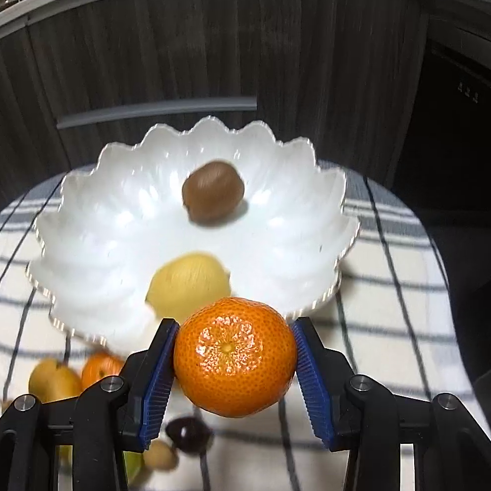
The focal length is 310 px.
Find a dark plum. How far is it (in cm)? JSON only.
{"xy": [187, 434], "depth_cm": 16.9}
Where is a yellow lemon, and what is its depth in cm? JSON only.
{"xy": [188, 283], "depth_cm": 20.7}
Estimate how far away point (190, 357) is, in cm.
9.6
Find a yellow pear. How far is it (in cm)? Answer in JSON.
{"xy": [54, 380], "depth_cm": 17.8}
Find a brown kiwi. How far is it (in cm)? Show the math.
Position in the image: (213, 197)
Edge pixels: (184, 207), (241, 179)
Apparent size = √((241 - 184)² + (207 - 179)²) = 64 px
Real size ≈ 6.2 cm
Distance = focal length × real size / apparent size = 310 × 6.2 / 64 = 30.0 cm
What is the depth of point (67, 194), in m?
0.28
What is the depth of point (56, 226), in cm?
26.1
